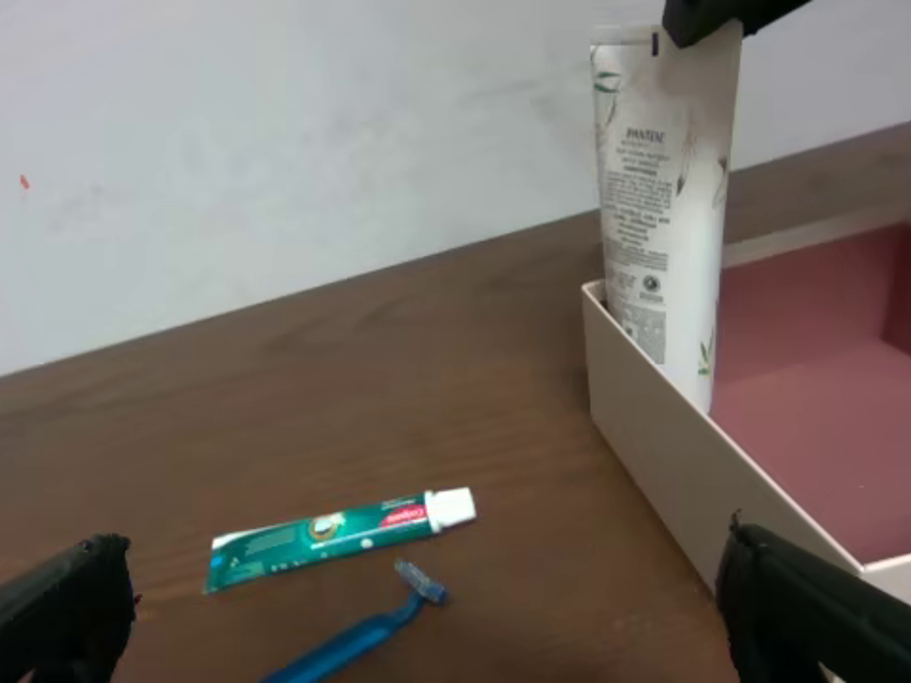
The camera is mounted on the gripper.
Which should a helper touch first if told to work through the objects from right to left in this photo, the toothpaste at pixel [266, 551] or the white lotion tube at pixel [663, 86]?
[1] the white lotion tube
[2] the toothpaste
[1] the white lotion tube
A person facing the same way as the camera: which side of the toothpaste at pixel [266, 551] is the white lotion tube at pixel [663, 86] on for them, left or right?
[1] left
[2] right
[2] right
